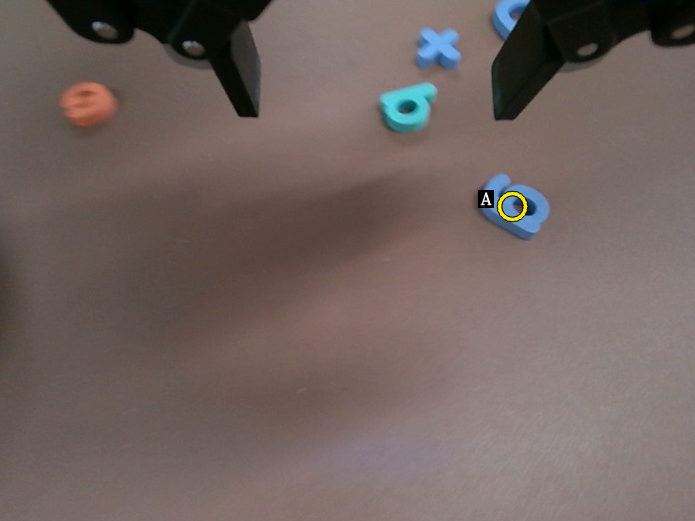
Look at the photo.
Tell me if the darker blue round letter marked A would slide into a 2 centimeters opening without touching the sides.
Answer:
no
